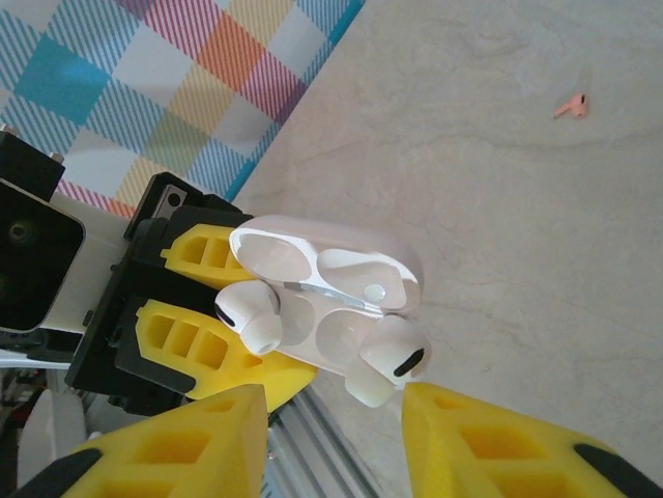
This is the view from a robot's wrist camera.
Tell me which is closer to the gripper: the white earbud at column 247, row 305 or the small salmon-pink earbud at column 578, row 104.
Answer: The white earbud
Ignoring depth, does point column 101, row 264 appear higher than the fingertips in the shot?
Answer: Yes
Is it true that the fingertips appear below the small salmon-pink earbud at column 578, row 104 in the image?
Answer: Yes
